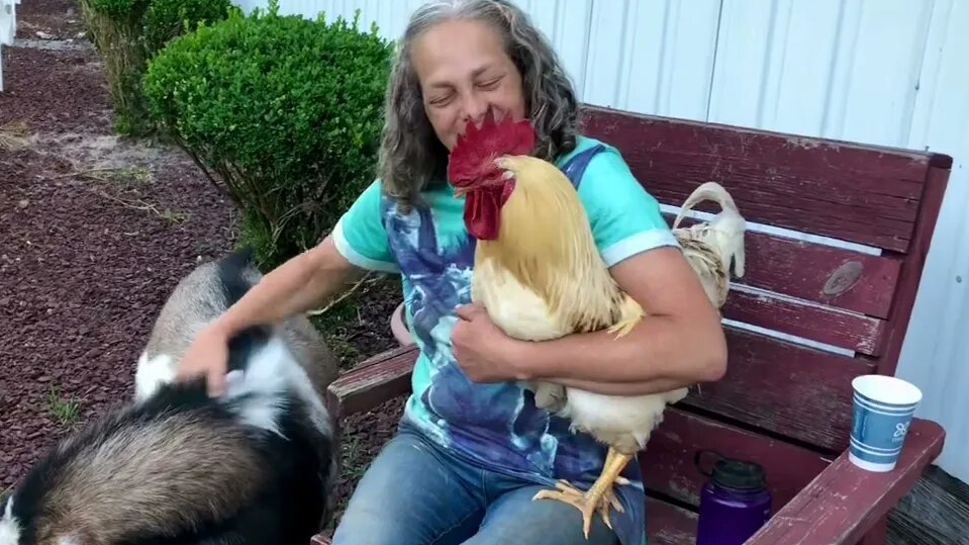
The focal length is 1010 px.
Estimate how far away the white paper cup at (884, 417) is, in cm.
194.5
